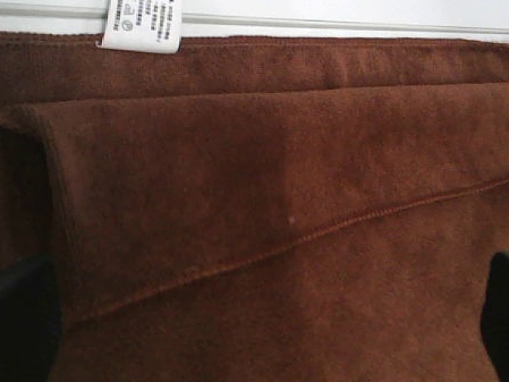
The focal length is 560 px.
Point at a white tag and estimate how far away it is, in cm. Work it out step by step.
Position in the image: (144, 7)
Edges: (109, 8), (180, 22)
Size in the image = sqrt((180 - 109)^2 + (22 - 8)^2) = 72 px
Actual size: about 2.7 cm
Distance from the camera = focal length * actual size / size in the image = 560 * 2.7 / 72 = 21.0 cm
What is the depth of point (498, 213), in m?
0.309
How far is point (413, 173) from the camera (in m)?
0.275
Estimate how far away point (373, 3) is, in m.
0.284
